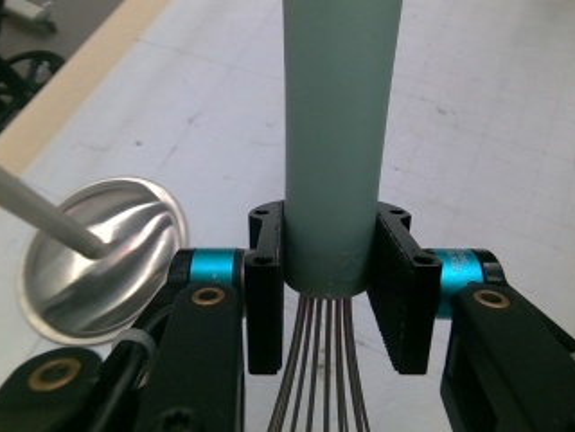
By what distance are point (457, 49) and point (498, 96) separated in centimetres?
6.7

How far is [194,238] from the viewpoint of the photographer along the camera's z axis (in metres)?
0.321

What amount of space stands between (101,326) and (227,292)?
10.41 inches

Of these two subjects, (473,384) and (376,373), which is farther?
(376,373)

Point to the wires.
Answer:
(327, 360)

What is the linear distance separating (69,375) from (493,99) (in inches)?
15.10

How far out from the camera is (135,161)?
365 millimetres

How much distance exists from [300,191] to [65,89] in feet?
1.432

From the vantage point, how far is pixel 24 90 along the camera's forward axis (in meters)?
1.167

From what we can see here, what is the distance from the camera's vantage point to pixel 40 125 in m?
0.401

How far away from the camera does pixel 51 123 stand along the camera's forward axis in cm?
40.0

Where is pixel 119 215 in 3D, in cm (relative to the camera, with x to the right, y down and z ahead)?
(-14.2, -0.1, 32.9)

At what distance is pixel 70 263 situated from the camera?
1.022ft

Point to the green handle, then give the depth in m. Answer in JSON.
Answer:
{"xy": [338, 135], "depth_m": 0.081}

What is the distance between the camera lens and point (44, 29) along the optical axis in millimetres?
1490

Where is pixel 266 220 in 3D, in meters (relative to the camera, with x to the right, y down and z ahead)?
(-0.005, 0.001, 0.096)

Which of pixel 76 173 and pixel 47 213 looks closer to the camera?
pixel 47 213

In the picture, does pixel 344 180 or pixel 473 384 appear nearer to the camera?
pixel 473 384

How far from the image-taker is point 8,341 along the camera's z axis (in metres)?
0.302
